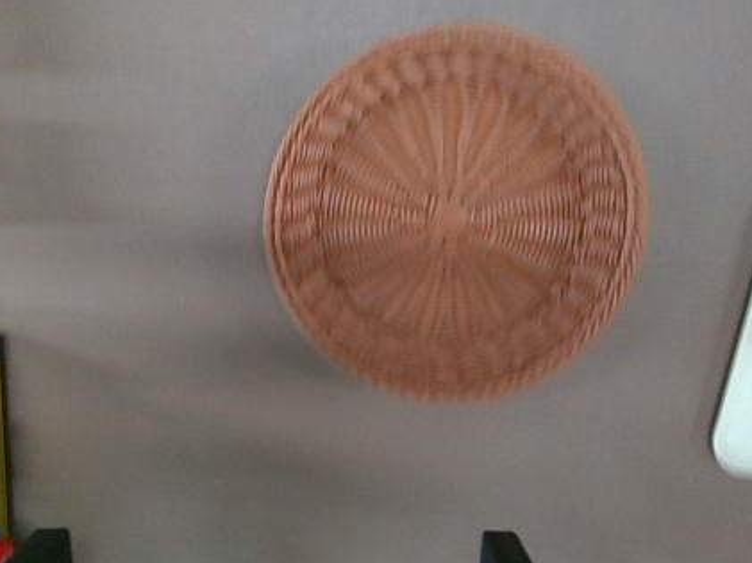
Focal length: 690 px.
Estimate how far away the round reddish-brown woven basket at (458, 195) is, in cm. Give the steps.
True span ≈ 29.0 cm
Edges: (265, 211), (645, 211)
Span in the image = 645 − 265 = 380 px
Depth = focal length × true span ÷ span in the image = 690 × 29.0 ÷ 380 = 52.7 cm
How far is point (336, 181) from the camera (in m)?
0.575
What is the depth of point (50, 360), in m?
0.659
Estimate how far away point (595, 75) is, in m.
0.550
